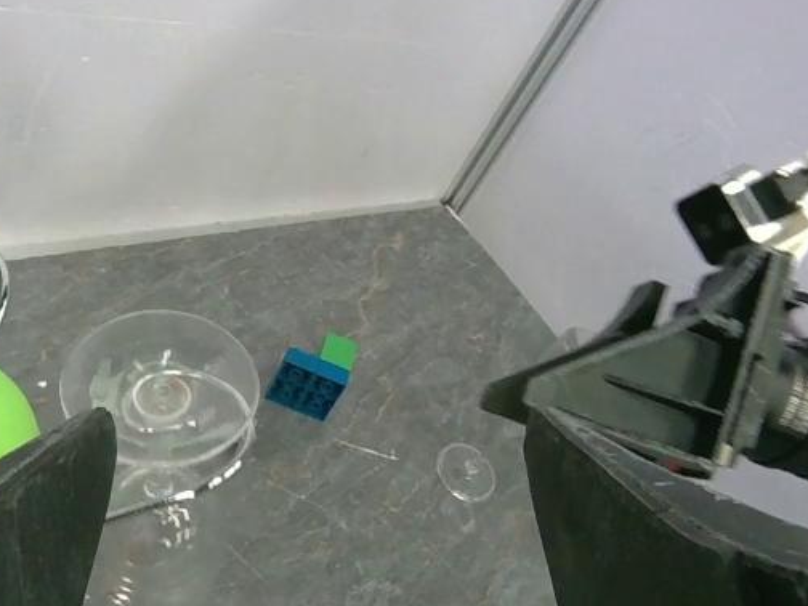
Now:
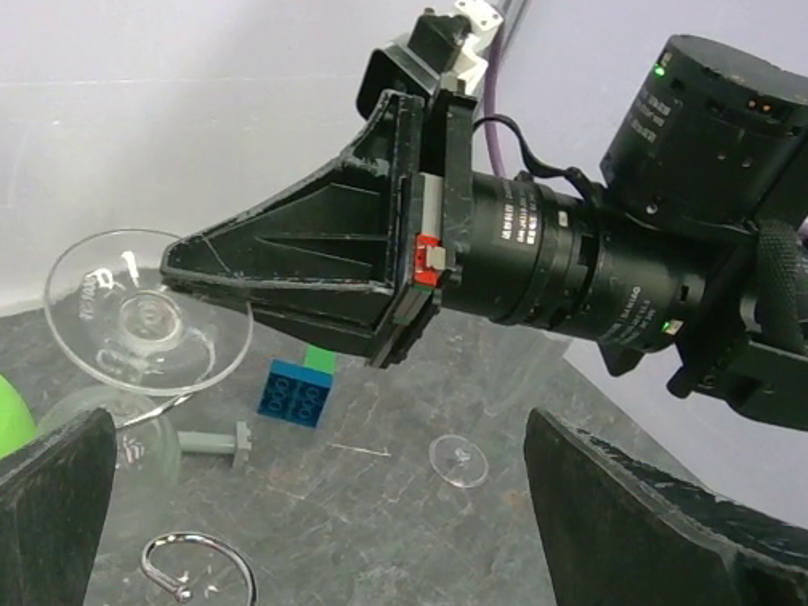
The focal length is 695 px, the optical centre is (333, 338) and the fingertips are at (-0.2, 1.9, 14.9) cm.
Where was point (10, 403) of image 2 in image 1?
[9, 397]
